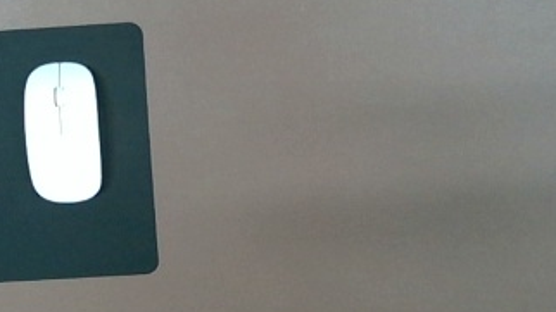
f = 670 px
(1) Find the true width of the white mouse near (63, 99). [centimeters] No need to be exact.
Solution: 6 centimeters
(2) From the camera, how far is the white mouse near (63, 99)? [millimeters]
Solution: 536 millimeters
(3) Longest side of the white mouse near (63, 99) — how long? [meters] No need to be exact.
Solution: 0.11 meters
